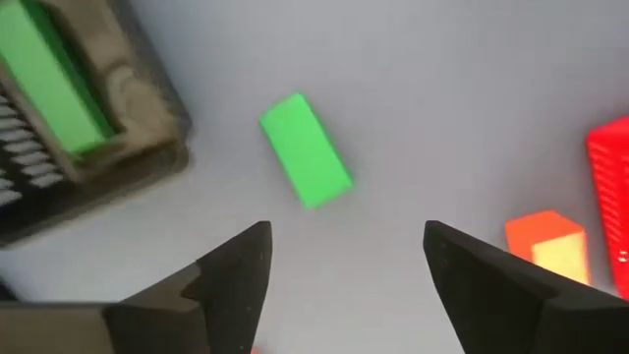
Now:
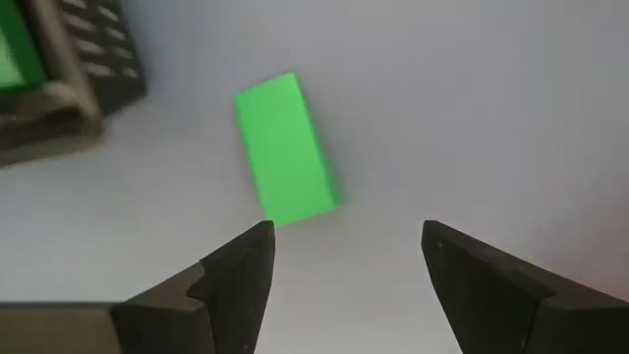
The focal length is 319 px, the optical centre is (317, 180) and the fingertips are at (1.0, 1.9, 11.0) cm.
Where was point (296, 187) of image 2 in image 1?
[318, 177]
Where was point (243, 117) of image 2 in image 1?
[270, 131]
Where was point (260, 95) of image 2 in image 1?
[279, 114]
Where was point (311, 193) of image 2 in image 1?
[331, 179]
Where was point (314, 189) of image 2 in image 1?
[332, 176]
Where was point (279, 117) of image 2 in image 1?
[297, 127]
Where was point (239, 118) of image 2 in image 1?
[266, 133]
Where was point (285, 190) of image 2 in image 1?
[311, 181]
